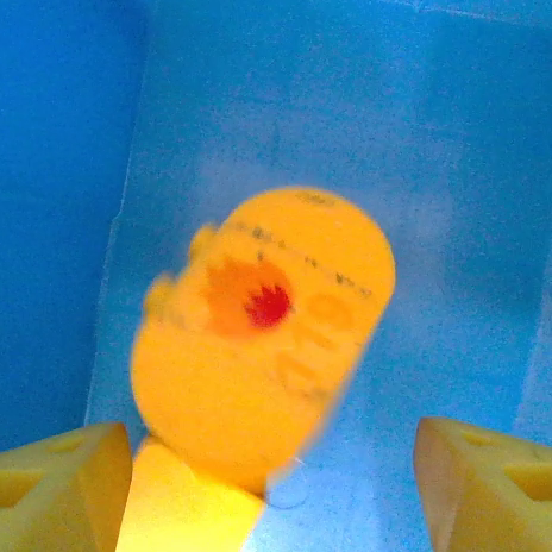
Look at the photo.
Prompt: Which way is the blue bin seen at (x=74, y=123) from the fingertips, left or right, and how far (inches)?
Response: left: 1.7 inches

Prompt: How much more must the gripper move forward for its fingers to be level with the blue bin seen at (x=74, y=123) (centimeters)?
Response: 3.8 centimeters

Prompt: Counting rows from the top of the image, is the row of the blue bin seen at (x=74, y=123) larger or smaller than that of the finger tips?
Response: smaller

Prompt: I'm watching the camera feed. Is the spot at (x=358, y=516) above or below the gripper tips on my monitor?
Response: below

